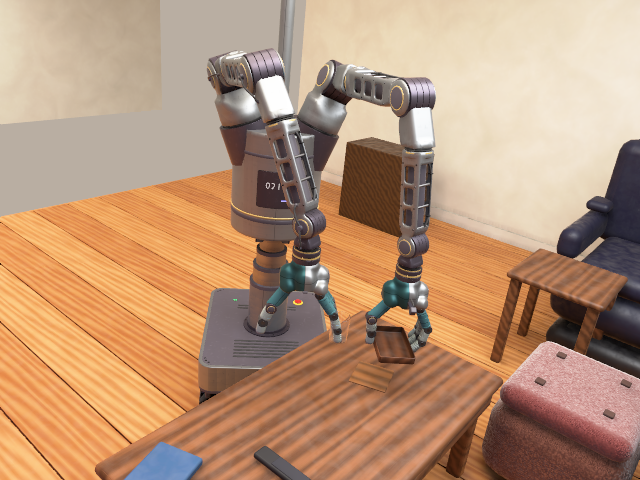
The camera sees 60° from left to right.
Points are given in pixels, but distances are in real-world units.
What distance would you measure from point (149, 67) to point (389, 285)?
22.179ft

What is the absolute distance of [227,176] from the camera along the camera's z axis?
525.6 centimetres

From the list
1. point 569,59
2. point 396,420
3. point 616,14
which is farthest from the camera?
point 569,59

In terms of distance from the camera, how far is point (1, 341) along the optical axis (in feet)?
8.586

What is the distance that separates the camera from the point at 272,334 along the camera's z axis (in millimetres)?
2377

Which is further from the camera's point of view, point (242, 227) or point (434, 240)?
point (434, 240)

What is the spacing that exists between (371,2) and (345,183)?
1.553m

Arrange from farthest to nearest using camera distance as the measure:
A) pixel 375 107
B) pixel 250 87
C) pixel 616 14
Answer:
pixel 375 107, pixel 616 14, pixel 250 87

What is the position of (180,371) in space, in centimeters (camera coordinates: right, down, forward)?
(-63.8, 60.2, 253.9)

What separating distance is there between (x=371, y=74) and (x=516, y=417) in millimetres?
1325

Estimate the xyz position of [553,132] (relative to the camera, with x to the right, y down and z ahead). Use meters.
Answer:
(1.665, -0.767, 3.956)

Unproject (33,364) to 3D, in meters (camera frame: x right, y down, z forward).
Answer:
(-1.284, 0.558, 2.486)

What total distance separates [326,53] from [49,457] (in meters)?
4.065

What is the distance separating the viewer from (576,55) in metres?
3.737

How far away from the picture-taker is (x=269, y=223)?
2074 mm

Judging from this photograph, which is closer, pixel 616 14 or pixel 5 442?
pixel 5 442

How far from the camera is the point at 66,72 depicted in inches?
263.38

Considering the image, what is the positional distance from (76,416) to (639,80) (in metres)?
3.713

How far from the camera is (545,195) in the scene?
4103 mm

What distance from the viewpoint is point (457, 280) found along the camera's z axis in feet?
12.057

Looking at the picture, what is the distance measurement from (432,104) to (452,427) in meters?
0.985

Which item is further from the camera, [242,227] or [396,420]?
[242,227]

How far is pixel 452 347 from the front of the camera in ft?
9.624
